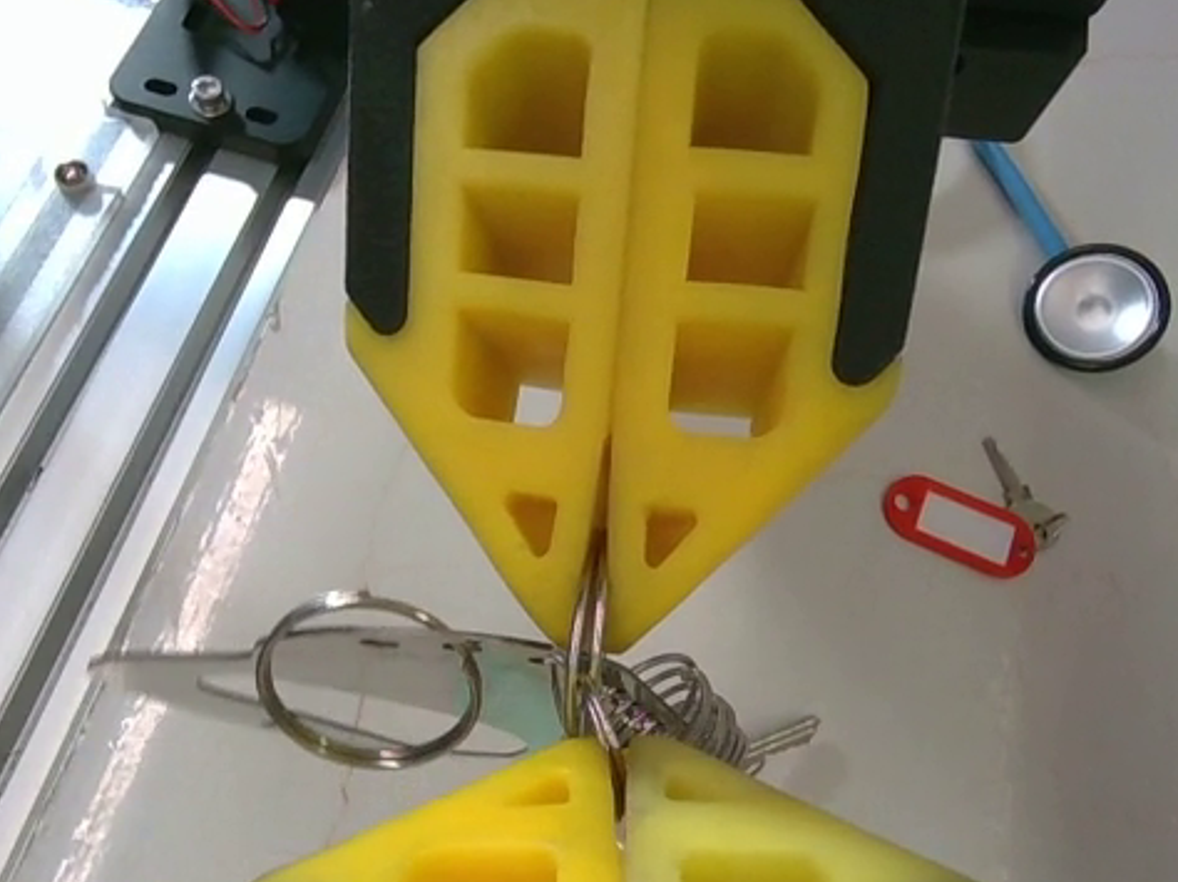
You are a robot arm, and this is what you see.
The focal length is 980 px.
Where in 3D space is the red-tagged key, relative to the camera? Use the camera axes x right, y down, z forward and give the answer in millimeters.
(111, 27, 304)
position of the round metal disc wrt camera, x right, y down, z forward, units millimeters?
(170, -49, 334)
